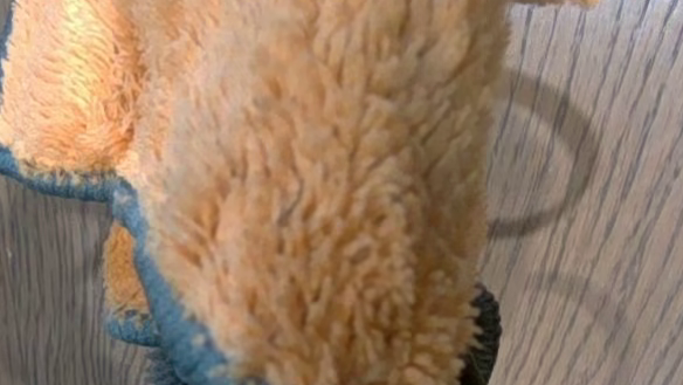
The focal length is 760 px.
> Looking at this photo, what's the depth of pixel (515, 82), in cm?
It's 24.5 cm away.
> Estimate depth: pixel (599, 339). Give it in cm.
The camera is 27.9 cm from pixel (599, 339).
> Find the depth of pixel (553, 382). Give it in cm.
Close to 28.8 cm.
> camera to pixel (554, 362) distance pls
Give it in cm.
28.4 cm.
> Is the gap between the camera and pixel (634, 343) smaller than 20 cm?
No
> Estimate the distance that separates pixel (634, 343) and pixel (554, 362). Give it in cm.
Straight line: 2.8 cm.
